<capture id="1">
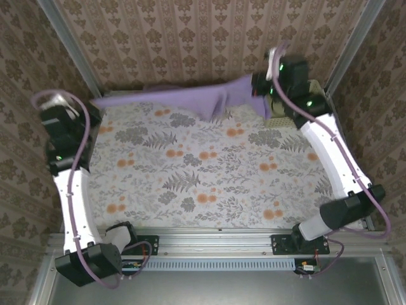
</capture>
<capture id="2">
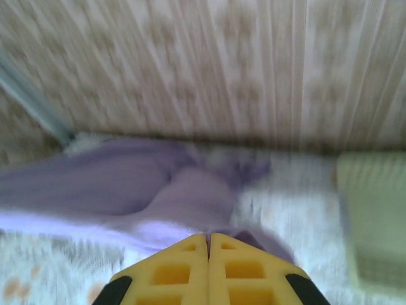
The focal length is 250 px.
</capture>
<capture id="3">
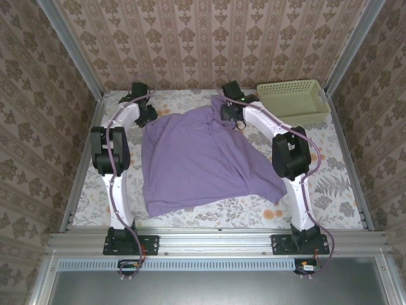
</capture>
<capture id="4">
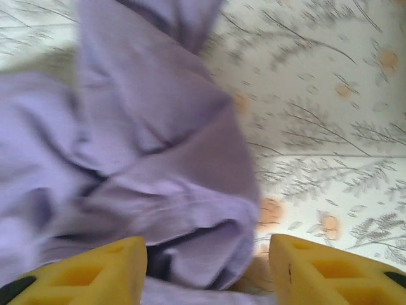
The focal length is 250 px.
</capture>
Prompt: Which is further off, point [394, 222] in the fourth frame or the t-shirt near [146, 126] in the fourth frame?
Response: point [394, 222] in the fourth frame

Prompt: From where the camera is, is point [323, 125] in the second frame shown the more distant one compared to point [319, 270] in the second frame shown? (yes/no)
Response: yes

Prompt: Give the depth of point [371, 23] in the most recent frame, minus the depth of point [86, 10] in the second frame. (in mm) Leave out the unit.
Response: -263

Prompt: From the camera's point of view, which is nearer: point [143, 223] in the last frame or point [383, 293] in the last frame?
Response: point [383, 293] in the last frame

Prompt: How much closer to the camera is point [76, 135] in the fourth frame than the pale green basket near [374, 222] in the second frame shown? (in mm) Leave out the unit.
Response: 281

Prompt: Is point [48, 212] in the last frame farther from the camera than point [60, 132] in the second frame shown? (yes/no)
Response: no

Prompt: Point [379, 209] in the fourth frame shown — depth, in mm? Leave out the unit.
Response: 170

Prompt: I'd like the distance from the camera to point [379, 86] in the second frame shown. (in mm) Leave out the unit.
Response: 393

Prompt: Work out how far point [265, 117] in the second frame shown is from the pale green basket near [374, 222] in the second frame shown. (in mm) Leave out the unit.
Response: 274

